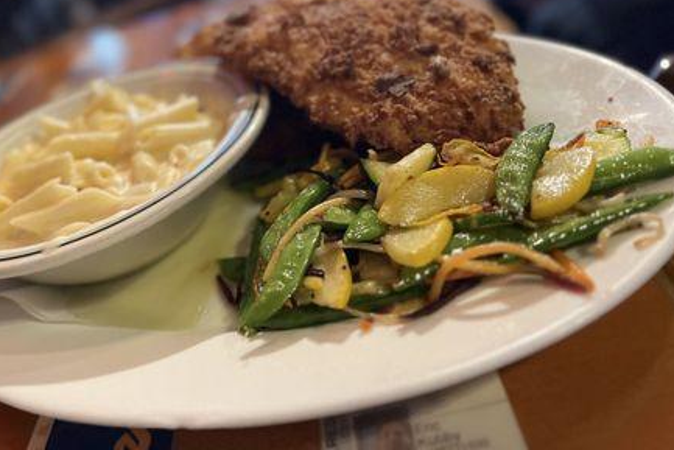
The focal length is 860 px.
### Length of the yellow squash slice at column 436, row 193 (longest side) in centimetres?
4.3 cm

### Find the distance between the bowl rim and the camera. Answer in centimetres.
31.7 cm

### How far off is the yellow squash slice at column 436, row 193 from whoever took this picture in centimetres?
30.5 cm

